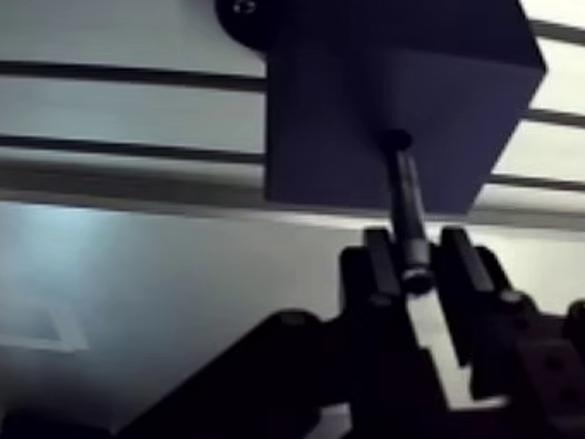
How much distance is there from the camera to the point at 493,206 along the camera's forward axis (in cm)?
35.0

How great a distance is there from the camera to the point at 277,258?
0.37m

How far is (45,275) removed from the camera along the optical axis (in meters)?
0.39

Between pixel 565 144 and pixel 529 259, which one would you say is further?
pixel 529 259

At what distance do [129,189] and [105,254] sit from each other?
58mm

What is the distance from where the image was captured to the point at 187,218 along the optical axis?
33.4 cm

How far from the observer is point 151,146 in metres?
0.31

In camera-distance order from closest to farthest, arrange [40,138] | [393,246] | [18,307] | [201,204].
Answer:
[393,246] → [40,138] → [201,204] → [18,307]

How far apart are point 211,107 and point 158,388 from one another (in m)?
0.34

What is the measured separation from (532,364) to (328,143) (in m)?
0.11

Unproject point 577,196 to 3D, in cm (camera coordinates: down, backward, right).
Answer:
(-1.2, -34.6, 16.0)

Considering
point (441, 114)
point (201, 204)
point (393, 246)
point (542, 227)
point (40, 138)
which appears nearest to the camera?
point (393, 246)

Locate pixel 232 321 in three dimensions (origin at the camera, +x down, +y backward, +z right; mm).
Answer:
(69, -442, -41)

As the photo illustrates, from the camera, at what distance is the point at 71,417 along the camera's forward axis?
632 millimetres

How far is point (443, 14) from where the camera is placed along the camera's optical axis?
182 mm

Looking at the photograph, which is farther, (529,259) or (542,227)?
(529,259)

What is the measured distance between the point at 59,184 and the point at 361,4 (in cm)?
20.4

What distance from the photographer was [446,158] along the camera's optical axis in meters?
0.21

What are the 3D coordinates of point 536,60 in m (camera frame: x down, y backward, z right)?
(-0.045, -0.177, 0.070)

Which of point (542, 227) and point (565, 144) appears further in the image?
point (542, 227)

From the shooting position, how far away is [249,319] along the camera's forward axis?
0.44 metres

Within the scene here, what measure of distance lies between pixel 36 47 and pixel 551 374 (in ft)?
0.76

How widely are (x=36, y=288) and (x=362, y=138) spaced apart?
0.939 ft
